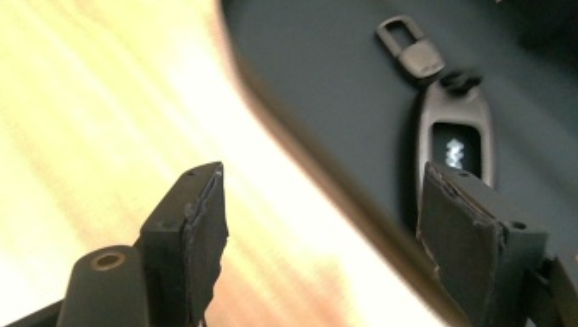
Estimate the camera's range to the spot at (382,120). Measure in inches.
7.7 inches
Estimate the camera's range to the small metal clasp @ (410,45). Measure in inches.
8.3 inches
Estimate the camera's range to the dark key fob @ (454,126). Measure in inches.
6.9 inches
Estimate the camera's range to the spot at (495,21). Measure in inches.
8.5 inches
Estimate the camera's range to the spot at (346,179). Measure in inches.
6.7 inches
Estimate the camera's range to the spot at (271,317). Measure in inches.
6.5 inches
